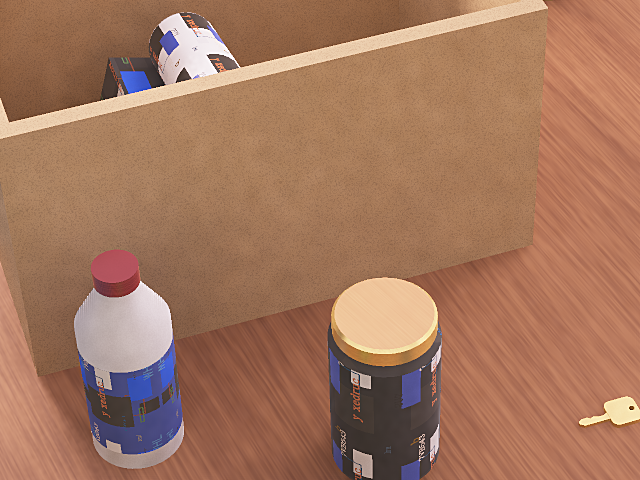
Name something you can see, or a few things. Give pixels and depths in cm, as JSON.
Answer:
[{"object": "bottle", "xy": [128, 365], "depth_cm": 122.7}]

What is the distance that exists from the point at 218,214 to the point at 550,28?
44.5cm

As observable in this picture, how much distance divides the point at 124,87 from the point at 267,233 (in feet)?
0.595

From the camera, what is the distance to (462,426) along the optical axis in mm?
1316

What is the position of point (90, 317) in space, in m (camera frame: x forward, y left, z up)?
(1.222, 0.146, -0.049)

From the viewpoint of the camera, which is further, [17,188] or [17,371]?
[17,371]

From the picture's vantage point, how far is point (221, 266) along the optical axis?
1.349m

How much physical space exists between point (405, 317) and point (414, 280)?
8.51 inches

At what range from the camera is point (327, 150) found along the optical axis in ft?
4.297

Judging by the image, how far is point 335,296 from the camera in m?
1.408

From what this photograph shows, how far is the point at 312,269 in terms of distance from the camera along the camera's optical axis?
138.2cm

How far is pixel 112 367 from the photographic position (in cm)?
122.8

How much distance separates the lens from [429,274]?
4.670 feet

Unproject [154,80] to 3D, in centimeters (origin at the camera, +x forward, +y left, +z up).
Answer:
(145.4, 12.5, 12.0)

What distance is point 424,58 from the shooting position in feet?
4.213

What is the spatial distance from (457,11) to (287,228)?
222mm

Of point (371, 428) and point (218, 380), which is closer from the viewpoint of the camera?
point (371, 428)
